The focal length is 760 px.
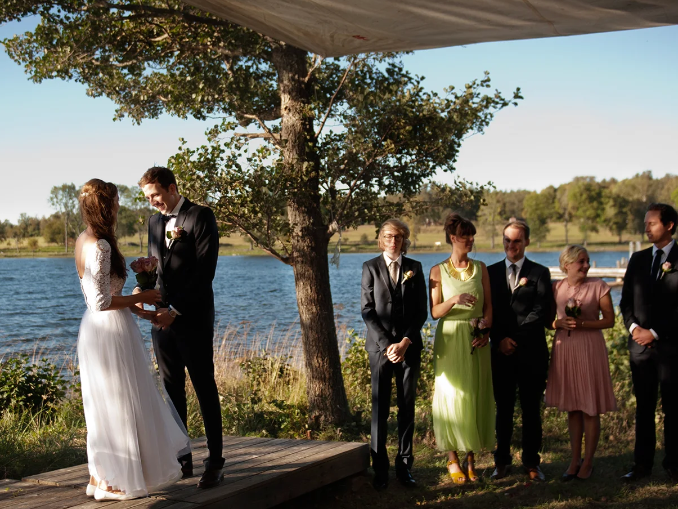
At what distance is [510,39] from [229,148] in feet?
11.8

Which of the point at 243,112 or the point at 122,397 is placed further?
the point at 243,112

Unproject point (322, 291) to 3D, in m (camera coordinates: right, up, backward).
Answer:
(-0.19, -0.43, -8.61)

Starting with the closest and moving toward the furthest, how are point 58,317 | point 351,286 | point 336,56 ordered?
point 336,56 < point 58,317 < point 351,286

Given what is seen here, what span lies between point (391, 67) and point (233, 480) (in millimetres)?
5678

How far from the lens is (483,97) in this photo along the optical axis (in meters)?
8.43

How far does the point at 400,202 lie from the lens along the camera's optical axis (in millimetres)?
8675

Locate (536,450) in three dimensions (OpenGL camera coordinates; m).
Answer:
(1.61, -1.61, -6.29)

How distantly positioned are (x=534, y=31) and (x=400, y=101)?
3.38m

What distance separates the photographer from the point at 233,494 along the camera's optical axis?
4627 millimetres

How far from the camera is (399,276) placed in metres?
6.09

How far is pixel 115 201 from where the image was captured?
14.4 feet

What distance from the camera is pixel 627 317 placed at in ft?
20.5

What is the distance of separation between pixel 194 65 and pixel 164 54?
364 millimetres

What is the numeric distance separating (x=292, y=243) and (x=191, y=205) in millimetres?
3552

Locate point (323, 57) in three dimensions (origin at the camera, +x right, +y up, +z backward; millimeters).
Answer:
(-127, 1539, -6053)

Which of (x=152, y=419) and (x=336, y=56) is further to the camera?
(x=336, y=56)

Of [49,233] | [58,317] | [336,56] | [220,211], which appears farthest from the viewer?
[49,233]

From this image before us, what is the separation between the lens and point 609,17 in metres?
4.61

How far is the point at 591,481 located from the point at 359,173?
13.2ft

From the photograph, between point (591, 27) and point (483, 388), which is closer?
point (591, 27)

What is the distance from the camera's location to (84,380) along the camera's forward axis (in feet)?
14.4

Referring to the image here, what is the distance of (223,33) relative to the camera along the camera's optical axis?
27.9ft
